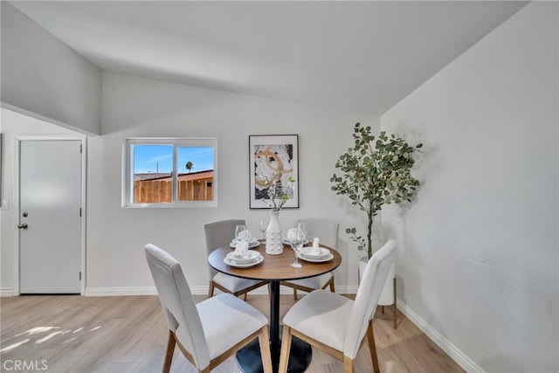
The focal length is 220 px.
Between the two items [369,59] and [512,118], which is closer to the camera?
[512,118]

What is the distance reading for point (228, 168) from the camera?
9.02ft

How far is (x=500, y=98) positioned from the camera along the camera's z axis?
4.26ft

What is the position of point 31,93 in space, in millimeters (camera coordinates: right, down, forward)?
(-2172, -812, 1896)

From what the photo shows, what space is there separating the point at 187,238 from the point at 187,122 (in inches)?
57.7

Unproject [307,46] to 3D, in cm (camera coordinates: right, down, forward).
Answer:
(21, -106, 164)

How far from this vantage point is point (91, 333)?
78.7 inches

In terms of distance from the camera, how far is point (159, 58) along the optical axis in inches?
87.6

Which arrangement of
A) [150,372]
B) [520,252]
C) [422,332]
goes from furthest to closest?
1. [422,332]
2. [150,372]
3. [520,252]

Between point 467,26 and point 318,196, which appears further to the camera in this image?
point 318,196

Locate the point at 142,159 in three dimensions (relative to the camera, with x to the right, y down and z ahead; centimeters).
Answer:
(-179, -35, 283)

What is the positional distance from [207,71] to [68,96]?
1.49 meters

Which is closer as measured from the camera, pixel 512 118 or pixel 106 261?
pixel 512 118

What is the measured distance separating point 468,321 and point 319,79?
7.51 feet

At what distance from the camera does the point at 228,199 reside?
275 centimetres

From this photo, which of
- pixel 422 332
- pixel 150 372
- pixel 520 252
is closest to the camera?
pixel 520 252

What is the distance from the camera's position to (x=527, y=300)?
1175 mm

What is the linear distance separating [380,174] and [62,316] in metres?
3.55

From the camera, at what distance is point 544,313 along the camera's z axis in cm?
111

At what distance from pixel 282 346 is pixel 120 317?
1926mm

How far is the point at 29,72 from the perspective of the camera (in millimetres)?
1878

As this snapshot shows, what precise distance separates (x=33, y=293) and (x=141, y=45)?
322cm

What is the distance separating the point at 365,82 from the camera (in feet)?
6.65
